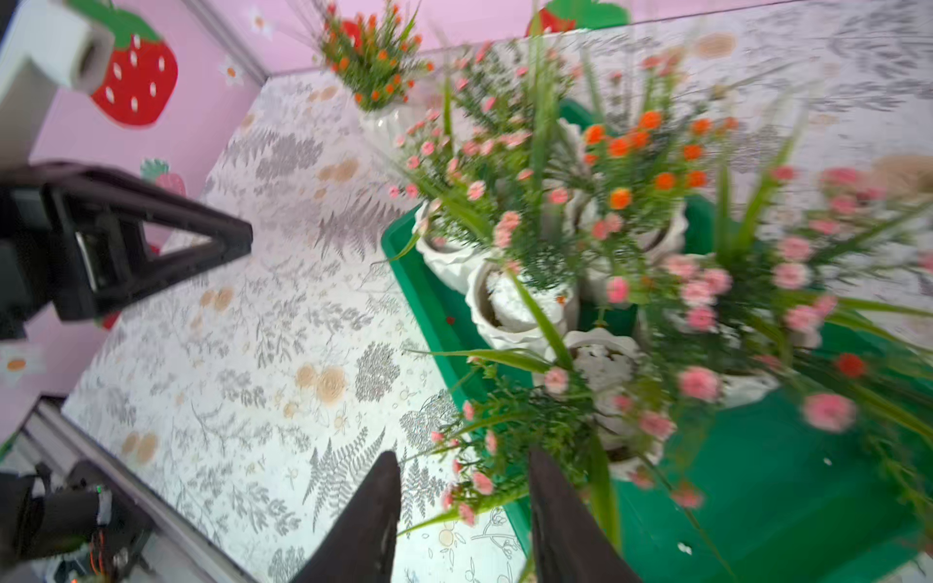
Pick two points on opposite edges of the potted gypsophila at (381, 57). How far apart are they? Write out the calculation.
Actual span: about 9.8 cm
Opposite edges: (341, 80), (420, 36)
Apparent span = sqrt((420 - 341)^2 + (80 - 36)^2) = 90 px
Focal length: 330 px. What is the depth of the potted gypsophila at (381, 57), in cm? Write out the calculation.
Depth = focal length * actual span / apparent span = 330 * 9.8 / 90 = 35.9 cm
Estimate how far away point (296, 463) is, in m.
0.36
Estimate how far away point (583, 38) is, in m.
0.46
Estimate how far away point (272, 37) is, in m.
0.69
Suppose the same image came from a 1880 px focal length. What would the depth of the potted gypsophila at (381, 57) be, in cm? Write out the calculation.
Depth = focal length * actual span / apparent span = 1880 * 9.8 / 90 = 204.7 cm
